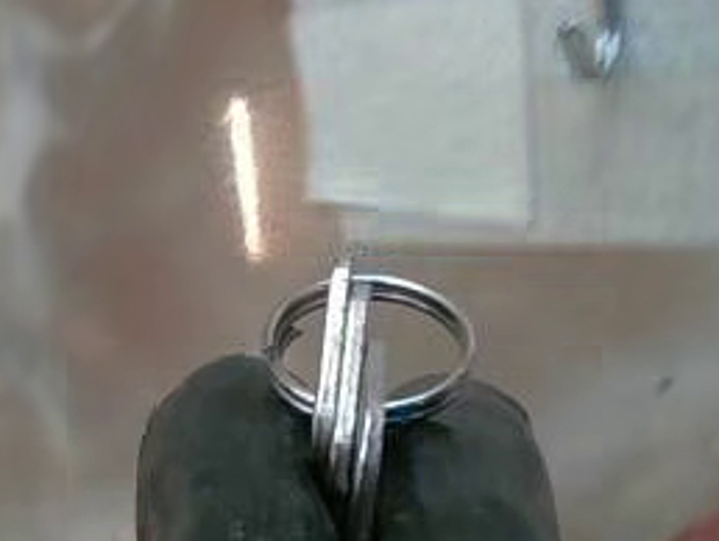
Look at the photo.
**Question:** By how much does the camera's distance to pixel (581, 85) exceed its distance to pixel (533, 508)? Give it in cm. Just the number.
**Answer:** 7.0

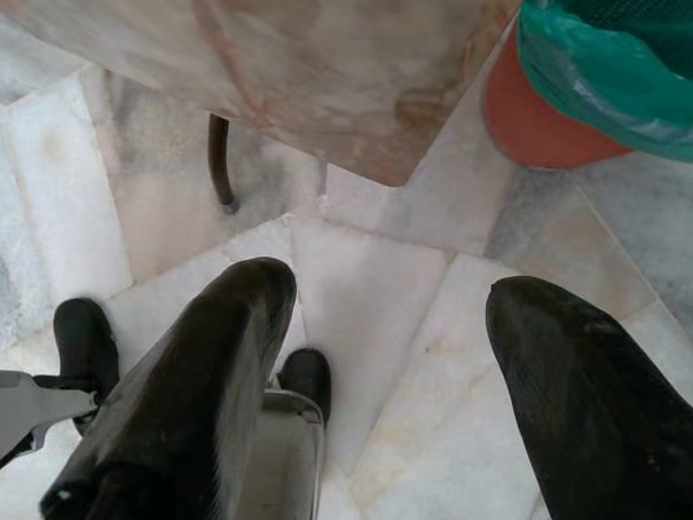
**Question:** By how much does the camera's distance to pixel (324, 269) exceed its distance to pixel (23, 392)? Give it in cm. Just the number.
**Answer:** 17.2

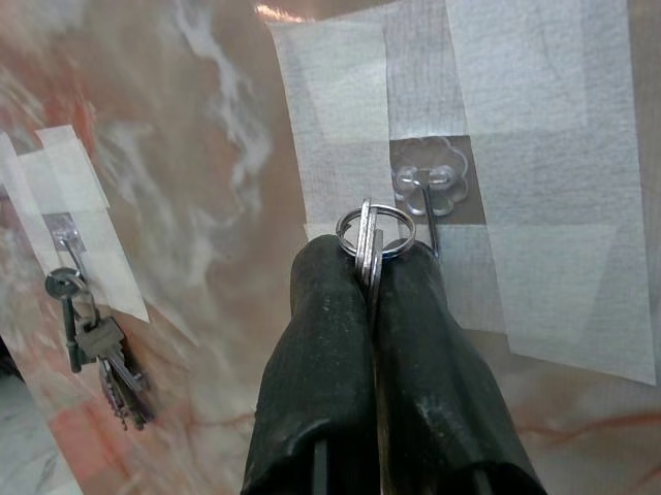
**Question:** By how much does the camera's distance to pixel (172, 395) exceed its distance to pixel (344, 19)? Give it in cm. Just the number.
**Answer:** 13.2

